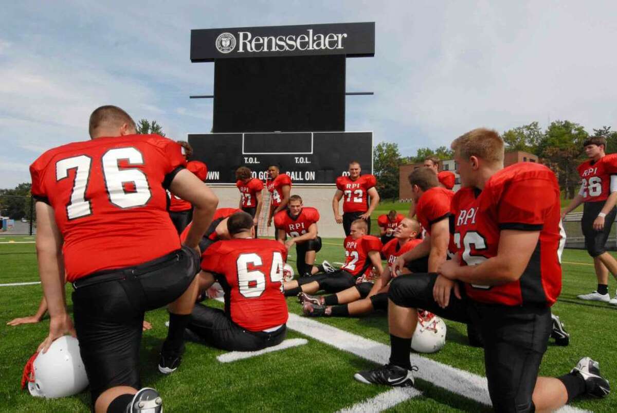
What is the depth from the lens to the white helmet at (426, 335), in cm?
295.1
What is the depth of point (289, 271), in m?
5.72
